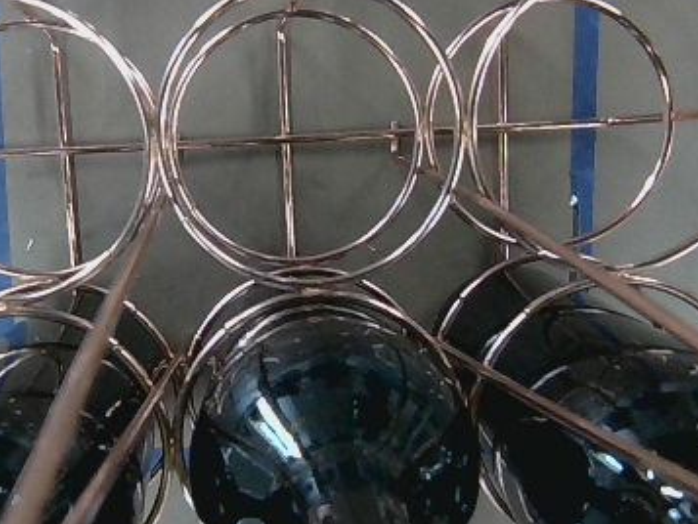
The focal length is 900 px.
Which has the larger depth value, point (380, 26) or point (122, 501)? Answer: point (380, 26)
From this vantage point, how far off is point (294, 65)? A rough figure will do. Don't use digits. Answer: thirty-six centimetres
In this picture, how far from the camera is point (122, 235)? A rough figure will do. Don't use digits. Answer: thirty-five centimetres
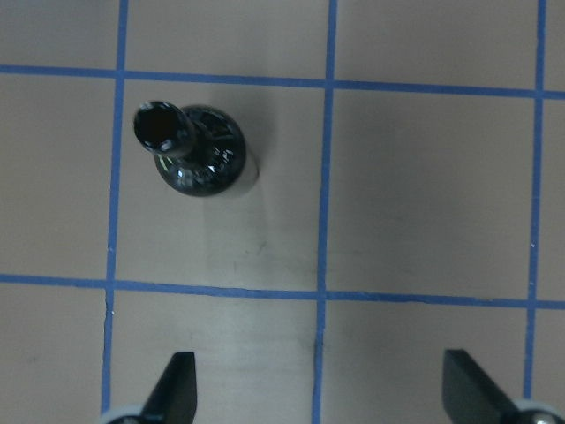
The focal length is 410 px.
From this vantage point, how far off is point (24, 398)? A rough figure will do. Don't use digits. Answer: forty-seven centimetres
In this picture, how far from the camera is point (297, 342)? A rough figure will do. Don't use digits. Answer: forty-seven centimetres
